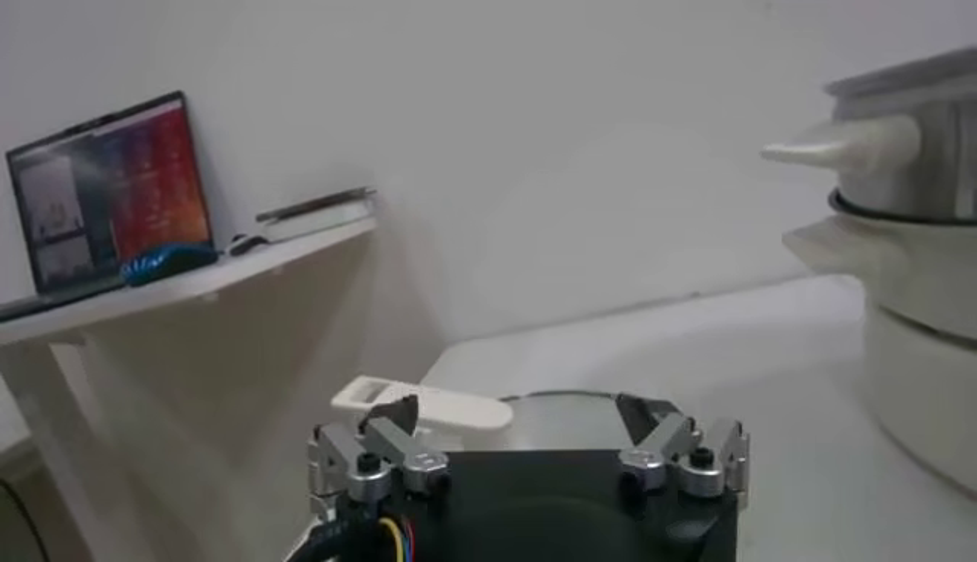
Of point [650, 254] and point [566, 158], point [650, 254] is lower.
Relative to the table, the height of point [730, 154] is 169 millimetres.
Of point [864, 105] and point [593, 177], point [593, 177] is lower.
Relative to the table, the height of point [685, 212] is 112 millimetres.
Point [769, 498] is 0 millimetres above the table.
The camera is 236 millimetres above the table.
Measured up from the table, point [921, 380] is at 68 millimetres.
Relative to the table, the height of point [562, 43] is 352 millimetres.
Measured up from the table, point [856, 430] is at 0 millimetres.
